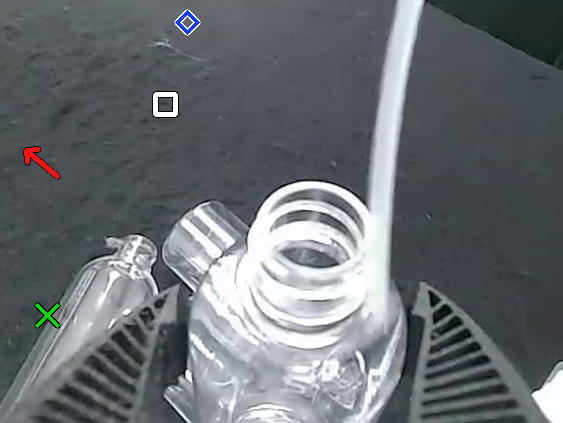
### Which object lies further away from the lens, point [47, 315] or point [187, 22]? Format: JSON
{"answer": "point [187, 22]"}

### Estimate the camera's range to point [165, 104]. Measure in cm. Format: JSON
{"answer_cm": 38.4}

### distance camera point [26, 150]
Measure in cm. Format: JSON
{"answer_cm": 35.2}

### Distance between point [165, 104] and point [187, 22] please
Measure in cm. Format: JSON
{"answer_cm": 8.5}

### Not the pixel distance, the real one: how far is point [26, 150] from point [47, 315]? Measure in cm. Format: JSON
{"answer_cm": 11.0}

